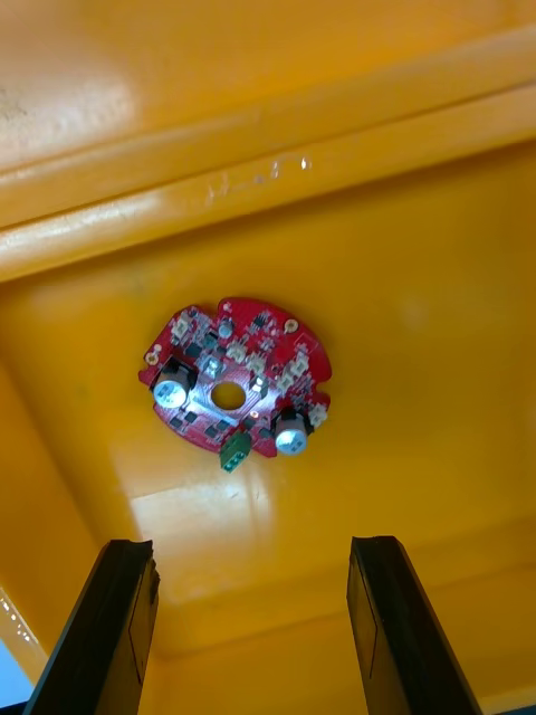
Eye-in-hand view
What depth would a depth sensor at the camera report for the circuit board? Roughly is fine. Looks like 8 inches.
